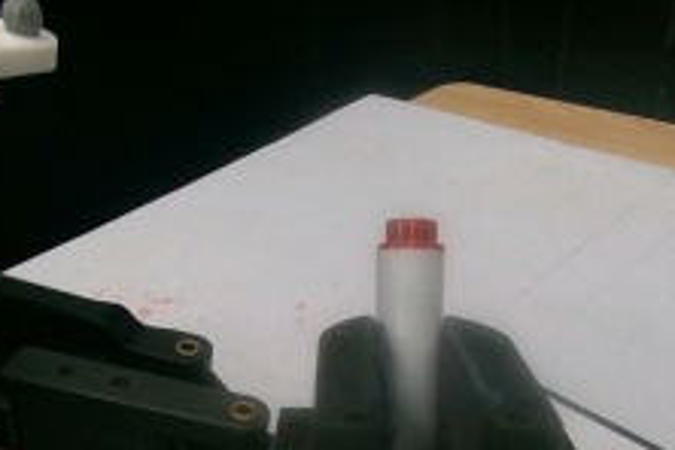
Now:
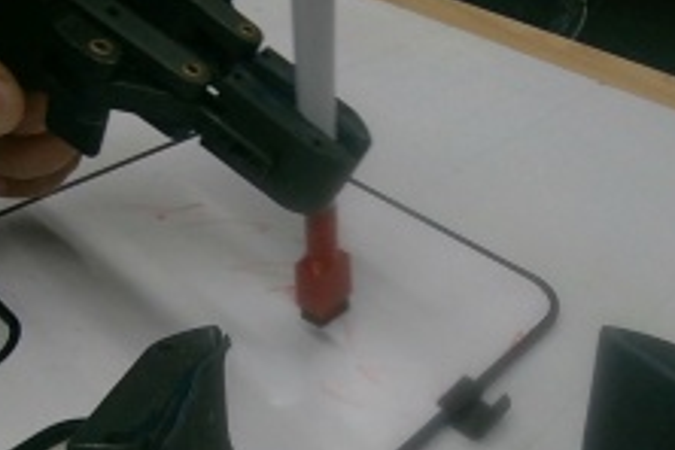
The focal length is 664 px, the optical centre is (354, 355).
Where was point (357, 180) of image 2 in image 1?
[648, 438]
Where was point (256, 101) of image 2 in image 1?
moved
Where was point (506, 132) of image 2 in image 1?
out of view
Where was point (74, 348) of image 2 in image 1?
out of view
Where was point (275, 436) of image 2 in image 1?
out of view
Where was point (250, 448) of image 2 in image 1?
out of view
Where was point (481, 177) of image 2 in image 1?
out of view
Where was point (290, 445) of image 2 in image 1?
out of view
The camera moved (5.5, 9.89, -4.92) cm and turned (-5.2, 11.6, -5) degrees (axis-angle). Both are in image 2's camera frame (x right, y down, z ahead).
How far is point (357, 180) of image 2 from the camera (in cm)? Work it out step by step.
In image 1: (648, 438)
Lens distortion: small
With the camera's turn undone = (648, 438) rotated by (5.2, -11.6, 5) degrees = (492, 392)
Disparity in y = 392 - 180 = 212 px
Pixels from centre = 392 - 355 = 37 px
Depth = (focal length * move down - pixels from centre * move ahead) / disparity = (664 * 9.89 - 37 * (-4.92)) / 212 = (6566.96 - (-182.04)) / 212 = 6749 / 212 = 31.8 cm
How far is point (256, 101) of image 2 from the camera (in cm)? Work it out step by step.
In image 1: it moved, so can't triangulate
Depth by eye ~ 16.9 cm
